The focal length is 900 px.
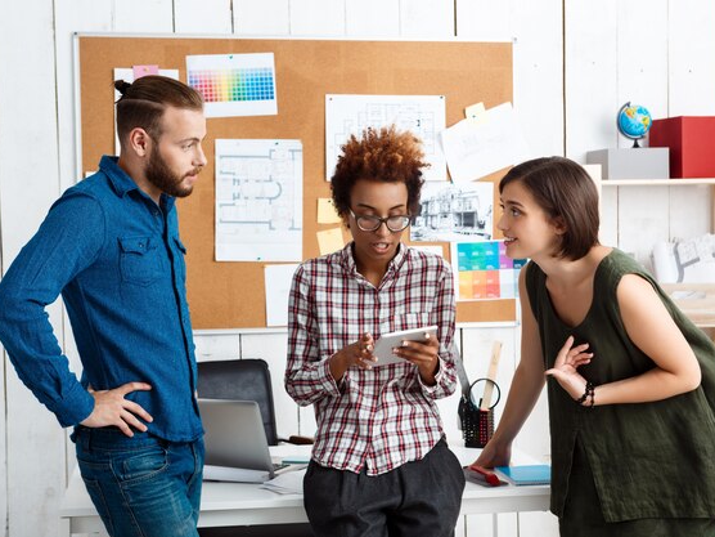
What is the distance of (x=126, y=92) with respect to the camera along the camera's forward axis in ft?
5.95

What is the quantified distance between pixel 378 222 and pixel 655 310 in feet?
1.99

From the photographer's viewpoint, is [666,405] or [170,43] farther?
[170,43]

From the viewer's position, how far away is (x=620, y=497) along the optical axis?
6.16 ft

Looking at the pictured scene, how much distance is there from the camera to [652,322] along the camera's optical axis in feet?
5.96

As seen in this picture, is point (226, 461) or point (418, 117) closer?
point (226, 461)

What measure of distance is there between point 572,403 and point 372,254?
1.79 feet

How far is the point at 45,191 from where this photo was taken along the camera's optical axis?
3330 mm

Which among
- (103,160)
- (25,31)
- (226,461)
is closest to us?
(103,160)

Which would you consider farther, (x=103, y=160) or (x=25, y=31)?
(x=25, y=31)

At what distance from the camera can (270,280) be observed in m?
3.42

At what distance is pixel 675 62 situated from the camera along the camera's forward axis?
362 cm

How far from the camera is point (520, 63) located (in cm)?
356

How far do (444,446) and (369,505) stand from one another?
0.81 feet

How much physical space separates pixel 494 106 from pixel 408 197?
162 cm

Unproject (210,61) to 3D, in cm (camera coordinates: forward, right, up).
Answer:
(337, -55, 77)

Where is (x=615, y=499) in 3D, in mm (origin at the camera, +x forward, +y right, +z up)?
(1879, 538, -481)

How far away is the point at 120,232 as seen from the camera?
169 centimetres

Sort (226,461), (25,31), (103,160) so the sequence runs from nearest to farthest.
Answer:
(103,160) < (226,461) < (25,31)

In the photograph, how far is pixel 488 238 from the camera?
352cm

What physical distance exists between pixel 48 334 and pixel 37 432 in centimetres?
193

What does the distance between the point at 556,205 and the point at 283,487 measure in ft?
2.95

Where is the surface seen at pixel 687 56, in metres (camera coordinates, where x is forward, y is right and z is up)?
(3.63, 1.33, 0.86)
